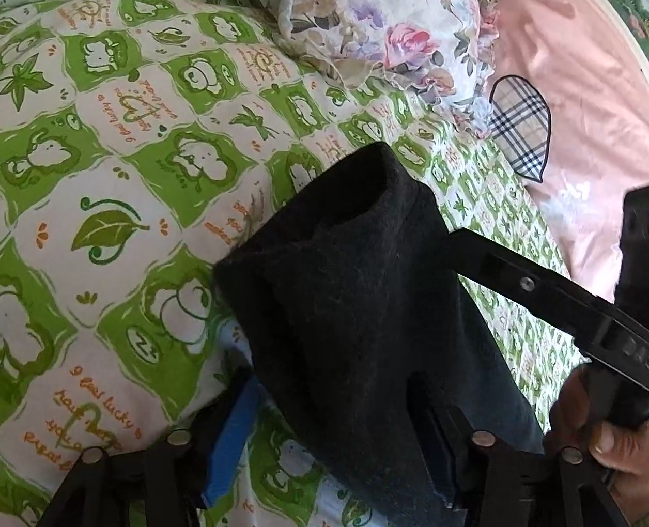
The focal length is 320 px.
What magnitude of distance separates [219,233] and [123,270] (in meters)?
0.040

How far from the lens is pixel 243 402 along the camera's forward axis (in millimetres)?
92

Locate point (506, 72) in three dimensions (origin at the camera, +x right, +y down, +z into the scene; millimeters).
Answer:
(320, -355, 429)

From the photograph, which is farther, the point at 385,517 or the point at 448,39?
the point at 448,39

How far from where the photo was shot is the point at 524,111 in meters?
0.438

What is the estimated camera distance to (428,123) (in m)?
0.325

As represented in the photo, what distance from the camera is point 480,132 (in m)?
0.455

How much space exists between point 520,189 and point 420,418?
0.521 meters

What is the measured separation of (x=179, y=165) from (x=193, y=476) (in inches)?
4.37

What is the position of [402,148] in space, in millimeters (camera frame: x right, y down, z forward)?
(70, -106, 270)

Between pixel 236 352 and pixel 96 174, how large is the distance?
0.084 meters

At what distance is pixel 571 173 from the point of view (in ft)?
1.414

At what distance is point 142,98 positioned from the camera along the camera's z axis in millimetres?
115

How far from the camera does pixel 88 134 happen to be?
9.2cm

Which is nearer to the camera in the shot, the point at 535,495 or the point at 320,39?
the point at 535,495

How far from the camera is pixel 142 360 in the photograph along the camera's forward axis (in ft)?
0.278

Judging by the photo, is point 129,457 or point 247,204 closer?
point 129,457

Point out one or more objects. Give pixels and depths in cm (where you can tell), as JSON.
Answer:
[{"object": "pillow", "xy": [371, 19]}, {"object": "quilt", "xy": [97, 164], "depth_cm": 9.2}, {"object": "pants", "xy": [371, 319]}, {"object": "sheet", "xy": [583, 102]}]
